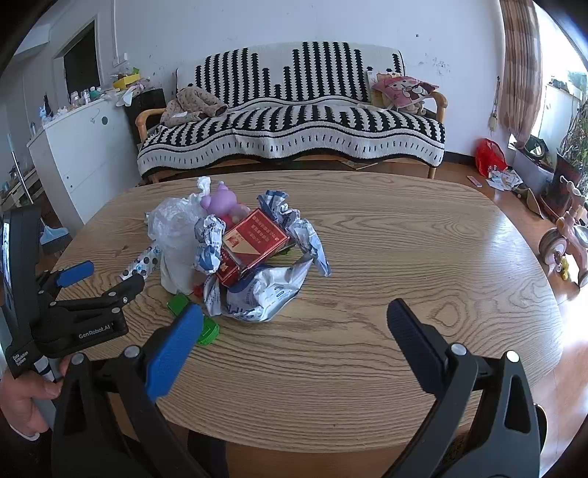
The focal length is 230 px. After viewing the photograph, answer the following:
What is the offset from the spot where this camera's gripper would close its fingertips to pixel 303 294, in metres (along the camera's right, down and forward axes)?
(0.008, 0.031, 0.150)

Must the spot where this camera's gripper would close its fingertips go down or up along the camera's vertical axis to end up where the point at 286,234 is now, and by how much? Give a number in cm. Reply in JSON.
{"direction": "up", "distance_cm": 4.4}

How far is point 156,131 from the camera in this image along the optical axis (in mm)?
1017

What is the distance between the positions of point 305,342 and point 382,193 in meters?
0.344

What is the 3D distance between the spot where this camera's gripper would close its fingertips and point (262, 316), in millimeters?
107

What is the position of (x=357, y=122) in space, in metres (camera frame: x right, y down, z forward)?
(0.273, -0.528, 0.876)

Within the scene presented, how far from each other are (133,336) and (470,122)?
8.081 ft

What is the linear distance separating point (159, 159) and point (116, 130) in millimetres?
747

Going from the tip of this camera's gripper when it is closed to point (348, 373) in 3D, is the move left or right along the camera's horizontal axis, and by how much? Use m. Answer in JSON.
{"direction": "right", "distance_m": 0.053}

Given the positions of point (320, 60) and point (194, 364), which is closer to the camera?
point (194, 364)

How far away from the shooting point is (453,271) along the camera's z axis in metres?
0.282

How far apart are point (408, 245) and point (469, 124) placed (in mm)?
2060

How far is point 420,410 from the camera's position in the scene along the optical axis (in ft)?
0.508

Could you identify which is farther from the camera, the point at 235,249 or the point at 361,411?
the point at 235,249

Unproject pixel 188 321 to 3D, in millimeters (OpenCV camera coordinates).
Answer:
(-50, 38, 92)

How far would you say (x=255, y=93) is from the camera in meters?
1.209

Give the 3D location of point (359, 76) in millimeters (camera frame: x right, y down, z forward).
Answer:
(414, -1063, 1128)

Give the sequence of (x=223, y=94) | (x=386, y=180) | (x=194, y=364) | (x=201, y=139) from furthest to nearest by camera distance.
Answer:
(x=223, y=94) → (x=201, y=139) → (x=386, y=180) → (x=194, y=364)

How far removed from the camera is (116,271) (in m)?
0.320

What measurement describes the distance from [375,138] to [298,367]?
97.3 centimetres

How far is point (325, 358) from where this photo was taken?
216 millimetres

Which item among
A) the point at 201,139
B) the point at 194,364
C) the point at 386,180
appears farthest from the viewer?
the point at 201,139

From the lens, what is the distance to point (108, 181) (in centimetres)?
113.1

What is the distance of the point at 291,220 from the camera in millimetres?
267

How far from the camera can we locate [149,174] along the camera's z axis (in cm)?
102.7

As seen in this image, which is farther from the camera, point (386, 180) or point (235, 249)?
point (386, 180)

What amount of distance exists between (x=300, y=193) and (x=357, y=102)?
3.743ft
